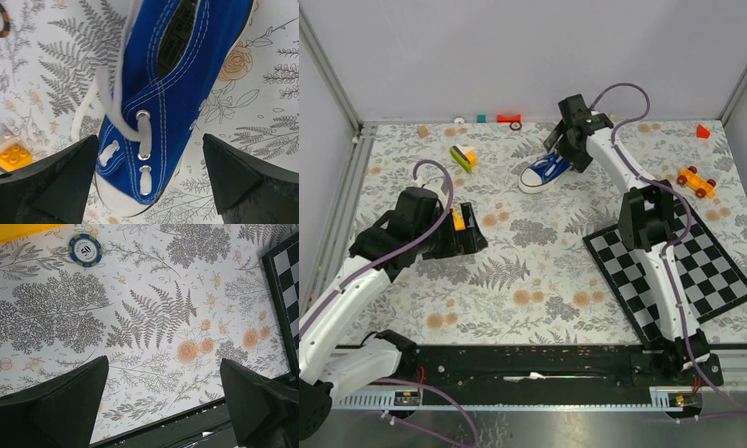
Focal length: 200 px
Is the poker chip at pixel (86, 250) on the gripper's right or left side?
To center on the poker chip at pixel (86, 250), the arm must translate left.
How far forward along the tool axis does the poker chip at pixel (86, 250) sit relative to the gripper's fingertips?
The fingertips would come level with the poker chip at pixel (86, 250) after a forward move of 16.5 centimetres.
